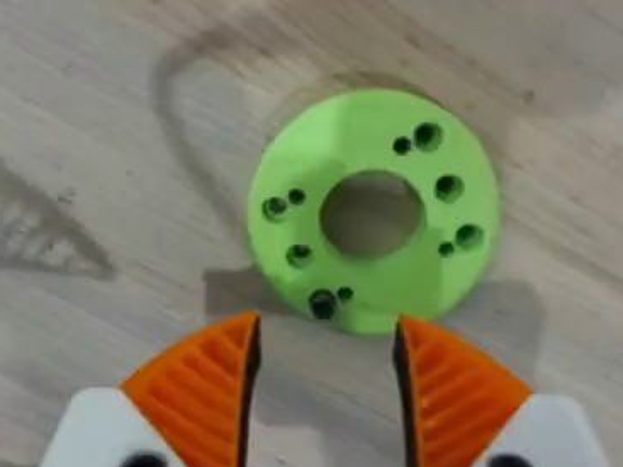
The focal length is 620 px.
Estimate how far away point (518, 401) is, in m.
0.163
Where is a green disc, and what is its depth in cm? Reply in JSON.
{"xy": [372, 129], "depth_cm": 21.0}
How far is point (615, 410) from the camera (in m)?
0.264
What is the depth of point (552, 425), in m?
0.151
